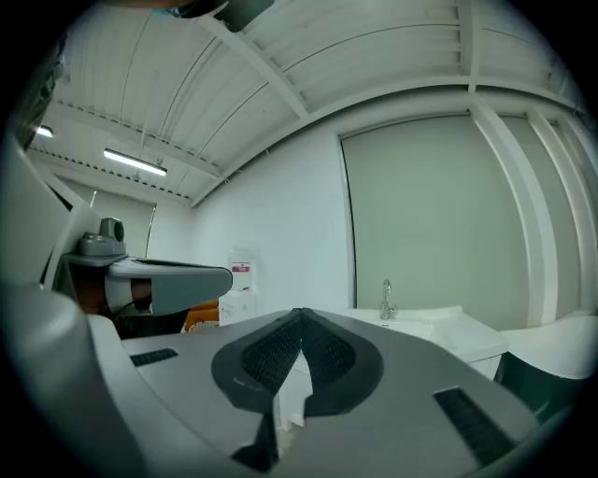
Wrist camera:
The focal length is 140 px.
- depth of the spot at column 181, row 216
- Roughly 273.5 centimetres.
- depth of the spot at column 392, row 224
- Roughly 96.9 centimetres.
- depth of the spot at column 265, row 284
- Roughly 135.3 centimetres.
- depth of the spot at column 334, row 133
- Roughly 114.5 centimetres.
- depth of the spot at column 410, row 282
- Roughly 84.9 centimetres.
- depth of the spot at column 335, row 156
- Roughly 111.0 centimetres.
